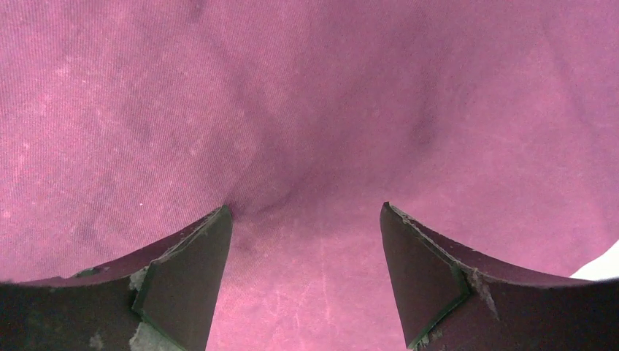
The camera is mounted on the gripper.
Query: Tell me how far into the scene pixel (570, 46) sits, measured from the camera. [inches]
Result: around 5.7in
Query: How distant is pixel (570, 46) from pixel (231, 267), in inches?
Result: around 7.7in
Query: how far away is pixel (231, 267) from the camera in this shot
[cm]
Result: around 16.8cm
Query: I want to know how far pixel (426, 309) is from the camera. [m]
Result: around 0.094m
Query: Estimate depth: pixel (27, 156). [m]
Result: around 0.118m
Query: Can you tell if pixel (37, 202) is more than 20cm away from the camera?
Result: no
